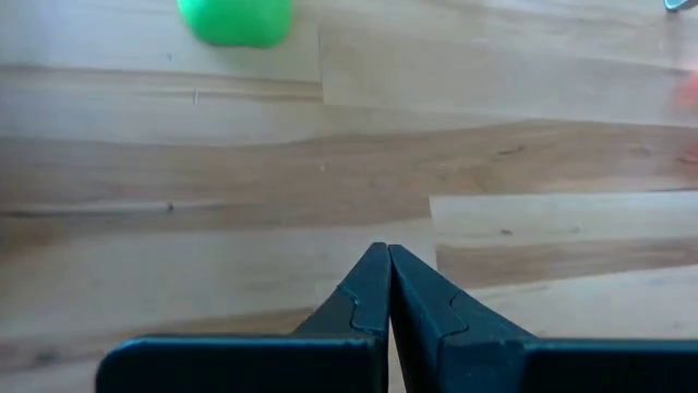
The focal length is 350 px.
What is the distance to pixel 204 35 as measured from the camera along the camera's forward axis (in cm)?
14.8

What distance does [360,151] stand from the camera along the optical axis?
0.160 m

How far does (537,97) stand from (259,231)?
6.67 inches

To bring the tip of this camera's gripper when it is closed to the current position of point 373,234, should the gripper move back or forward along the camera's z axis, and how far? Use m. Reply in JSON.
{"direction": "forward", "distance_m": 0.043}

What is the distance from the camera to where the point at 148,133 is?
0.136 m

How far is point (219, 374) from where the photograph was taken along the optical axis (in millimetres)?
36

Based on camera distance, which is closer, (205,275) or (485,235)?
(205,275)

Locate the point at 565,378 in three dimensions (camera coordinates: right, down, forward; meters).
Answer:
(0.022, 0.018, 0.036)

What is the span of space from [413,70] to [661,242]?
0.174 metres

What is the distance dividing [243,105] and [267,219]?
0.164 ft

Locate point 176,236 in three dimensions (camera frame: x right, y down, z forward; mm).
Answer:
(-65, 14, 130)

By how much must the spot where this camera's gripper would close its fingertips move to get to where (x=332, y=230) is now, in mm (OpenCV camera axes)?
(-18, -6, 38)

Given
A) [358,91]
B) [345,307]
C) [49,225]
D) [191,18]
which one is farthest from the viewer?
[358,91]

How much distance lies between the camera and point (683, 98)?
9.35 inches

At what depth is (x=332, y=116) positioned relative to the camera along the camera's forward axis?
0.160 meters

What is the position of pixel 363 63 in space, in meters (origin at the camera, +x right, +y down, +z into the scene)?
(0.006, -0.066, 0.171)

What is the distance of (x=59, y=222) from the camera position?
0.121 meters

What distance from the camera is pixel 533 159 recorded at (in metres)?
0.188

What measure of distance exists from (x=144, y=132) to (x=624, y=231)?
244 mm

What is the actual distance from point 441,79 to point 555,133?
0.244 feet

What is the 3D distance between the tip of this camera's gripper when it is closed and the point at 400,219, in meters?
0.051

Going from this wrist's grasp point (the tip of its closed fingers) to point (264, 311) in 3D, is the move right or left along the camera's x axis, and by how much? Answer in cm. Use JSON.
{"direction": "left", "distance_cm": 4.3}

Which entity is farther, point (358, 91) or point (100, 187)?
point (358, 91)

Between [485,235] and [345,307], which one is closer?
[345,307]

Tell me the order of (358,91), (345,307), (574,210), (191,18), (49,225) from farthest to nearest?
(574,210) > (358,91) > (191,18) > (49,225) > (345,307)

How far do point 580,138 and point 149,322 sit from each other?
9.11 inches

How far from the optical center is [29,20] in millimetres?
133
